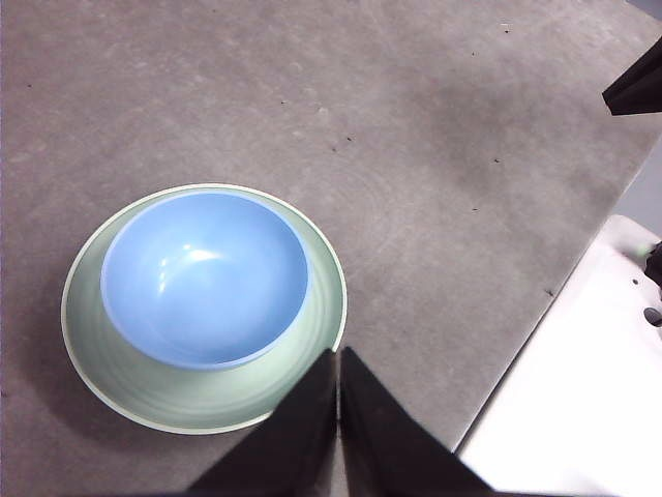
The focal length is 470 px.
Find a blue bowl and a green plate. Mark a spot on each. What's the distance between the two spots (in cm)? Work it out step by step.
Blue bowl: at (205, 279), depth ≈ 37.1 cm
Green plate: at (163, 398), depth ≈ 31.5 cm
Offset across the image ≈ 7.7 cm
Depth offset = 37.1 − 31.5 = 5.6 cm
Distance = √(offset across the image² + depth offset²) = √(7.7² + 5.6²) = 9.5 cm
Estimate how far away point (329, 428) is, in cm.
10.1
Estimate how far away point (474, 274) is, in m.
0.433
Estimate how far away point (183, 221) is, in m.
0.357
